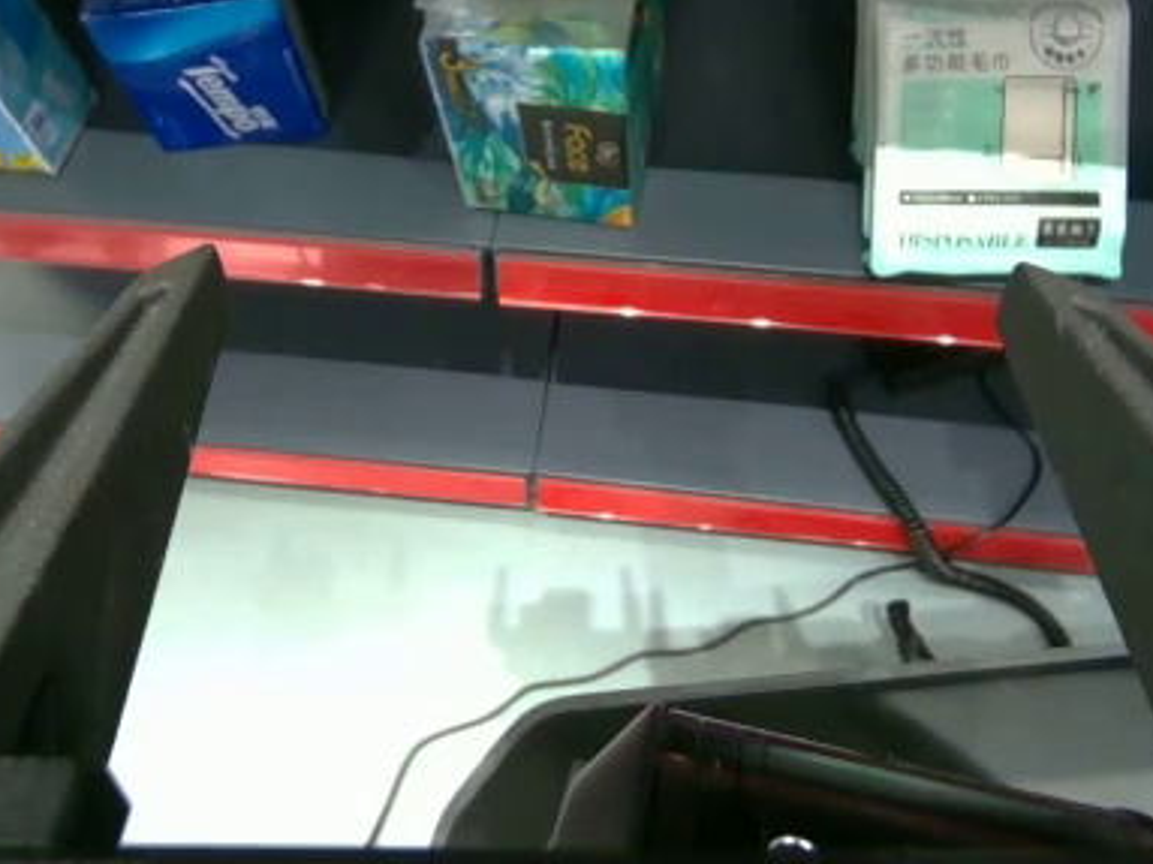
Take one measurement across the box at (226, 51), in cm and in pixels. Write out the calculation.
True size ≈ 14.7 cm
Edges: (112, 66), (306, 42)
Size in pixels = √((306 - 112)² + (66 - 42)²) = 195 px
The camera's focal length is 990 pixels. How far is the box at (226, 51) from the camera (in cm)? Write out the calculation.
Depth = focal length · true size / size in pixels = 990 · 14.7 / 195 = 74.6 cm
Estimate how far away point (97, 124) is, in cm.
85.0
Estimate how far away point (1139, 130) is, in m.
0.777
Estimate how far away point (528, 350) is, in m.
1.125
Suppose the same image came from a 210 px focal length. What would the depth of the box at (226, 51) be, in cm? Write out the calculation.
Depth = focal length · true size / size in pixels = 210 · 14.7 / 195 = 15.8 cm
